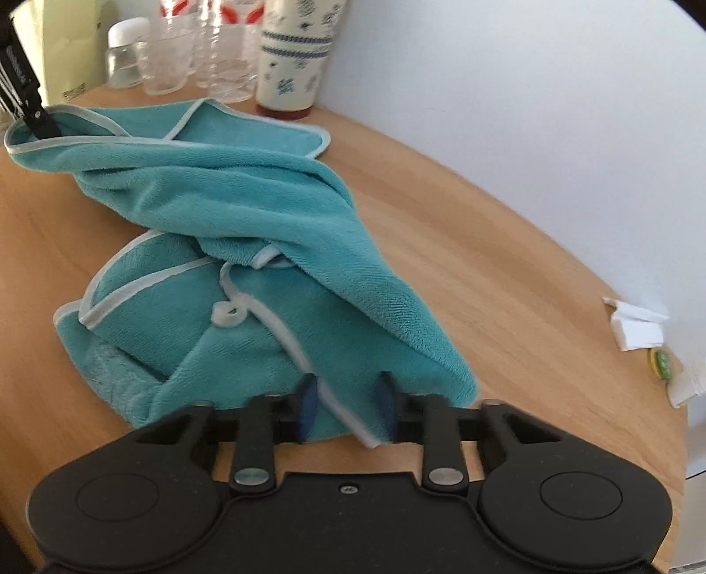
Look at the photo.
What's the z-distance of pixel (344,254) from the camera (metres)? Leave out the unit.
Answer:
0.155
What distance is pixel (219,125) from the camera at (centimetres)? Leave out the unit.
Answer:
26.7
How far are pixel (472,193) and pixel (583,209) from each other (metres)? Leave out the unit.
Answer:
0.130
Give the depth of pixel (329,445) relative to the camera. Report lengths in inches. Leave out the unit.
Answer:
6.1
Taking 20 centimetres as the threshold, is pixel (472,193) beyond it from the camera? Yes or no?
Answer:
Yes.
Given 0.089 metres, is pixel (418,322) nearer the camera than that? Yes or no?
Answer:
No.
